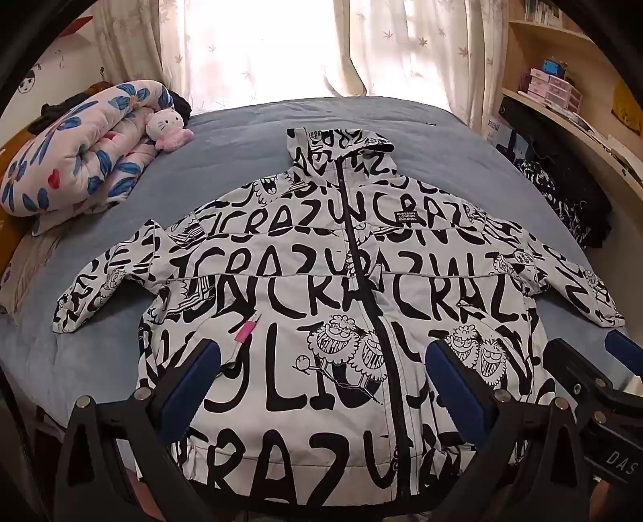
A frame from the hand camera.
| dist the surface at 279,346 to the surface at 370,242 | 0.230m |
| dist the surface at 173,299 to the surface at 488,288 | 0.502m |
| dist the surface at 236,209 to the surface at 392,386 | 0.443m |
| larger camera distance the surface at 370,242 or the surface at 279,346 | The surface at 370,242 |
